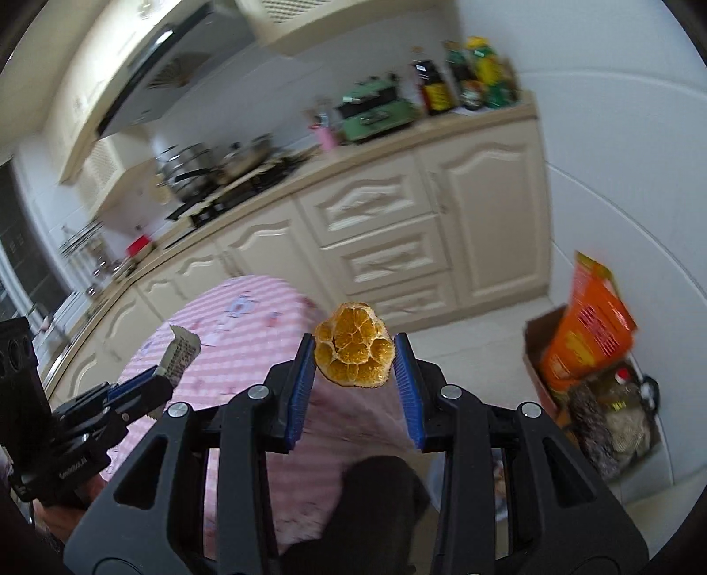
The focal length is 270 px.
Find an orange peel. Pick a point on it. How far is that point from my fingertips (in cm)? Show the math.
Where the fingertips would meet: pixel (357, 348), depth ≈ 12.9 cm
Orange peel: pixel (354, 350), depth ≈ 11.8 cm
Forward = object depth - fingertip depth = 11.8 - 12.9 = -1.1 cm
Right of the fingertips ≈ -0.2 cm
Down from the fingertips ≈ -0.2 cm
Total distance = √(forward² + right² + down²) = √((-1.1)² + (-0.2)² + (-0.2)²) = 1.1 cm
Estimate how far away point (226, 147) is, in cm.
128.0
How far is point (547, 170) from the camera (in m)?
0.668
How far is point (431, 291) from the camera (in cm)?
101.0
